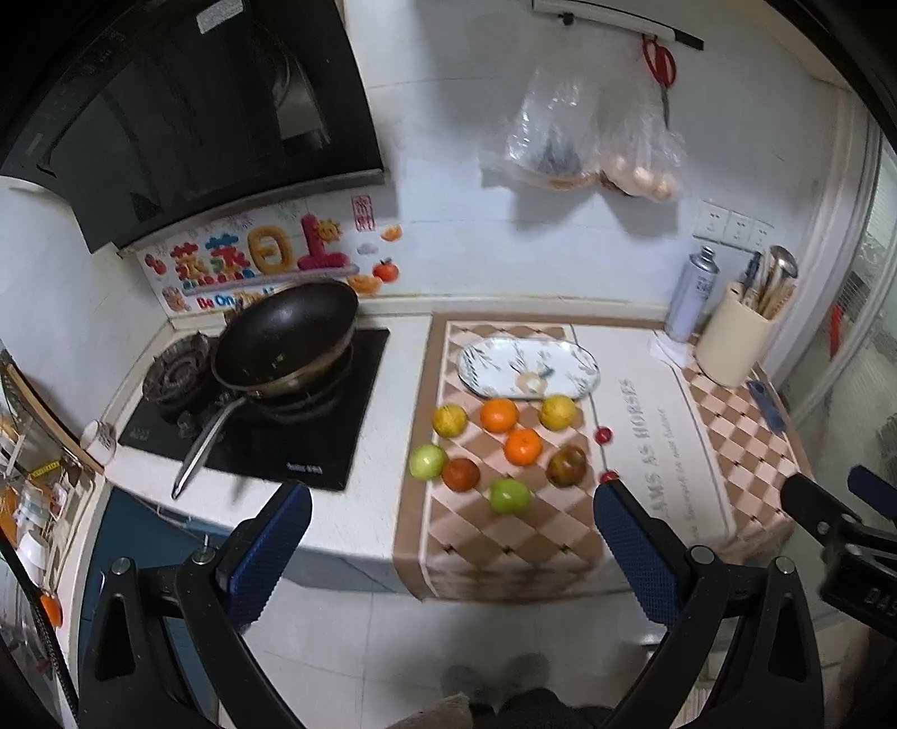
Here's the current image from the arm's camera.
**I'm trying to figure out which is smaller in real life, the empty oval plate @ (526, 367) or the red fruit @ (461, 473). Which is it?**
The red fruit.

**what move in the camera's directions, left/right, up/down and forward/back, gets the red fruit @ (461, 473) to where the empty oval plate @ (526, 367) is?**
135 millimeters right, 160 millimeters up, 183 millimeters forward.

**Considering only the image's vertical axis, to reach the black wok, which way does the red fruit @ (461, 473) need to move?**
Up.

**The empty oval plate @ (526, 367) is where the black wok has to end up. Which way does it move, left or right?**
Right.

